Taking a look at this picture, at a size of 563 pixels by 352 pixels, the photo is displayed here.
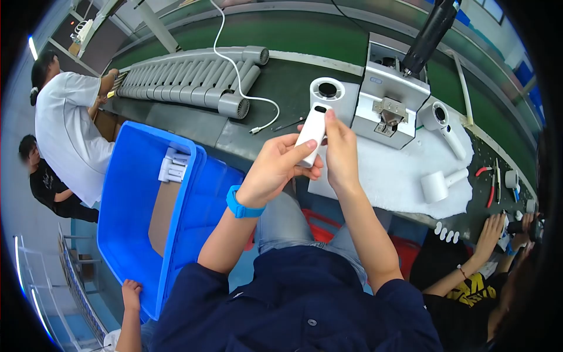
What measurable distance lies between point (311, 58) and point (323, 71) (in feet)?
0.204

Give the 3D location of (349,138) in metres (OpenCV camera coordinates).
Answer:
(0.110, -0.049, 0.248)

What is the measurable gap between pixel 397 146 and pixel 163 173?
35.81 inches

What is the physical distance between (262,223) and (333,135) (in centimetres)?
38.2

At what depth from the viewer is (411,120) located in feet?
0.830

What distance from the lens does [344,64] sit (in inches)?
15.56

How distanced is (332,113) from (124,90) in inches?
37.15

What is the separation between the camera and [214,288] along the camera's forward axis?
0.729 feet

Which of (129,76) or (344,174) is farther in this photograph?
(129,76)

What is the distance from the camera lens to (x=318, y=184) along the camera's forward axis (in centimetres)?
34.8

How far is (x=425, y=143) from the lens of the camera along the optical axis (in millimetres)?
308

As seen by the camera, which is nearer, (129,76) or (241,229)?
(241,229)

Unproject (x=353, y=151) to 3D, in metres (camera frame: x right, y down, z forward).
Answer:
(0.115, -0.030, 0.247)

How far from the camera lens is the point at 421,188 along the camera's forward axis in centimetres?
29.1

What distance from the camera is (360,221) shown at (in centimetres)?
25.1

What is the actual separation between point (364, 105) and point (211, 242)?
36.5cm

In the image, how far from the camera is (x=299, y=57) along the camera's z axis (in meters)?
0.429

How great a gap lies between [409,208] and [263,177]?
30.9 centimetres

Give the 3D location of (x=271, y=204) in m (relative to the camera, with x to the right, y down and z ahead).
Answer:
(-0.011, 0.099, 0.554)

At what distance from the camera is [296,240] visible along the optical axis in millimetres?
505
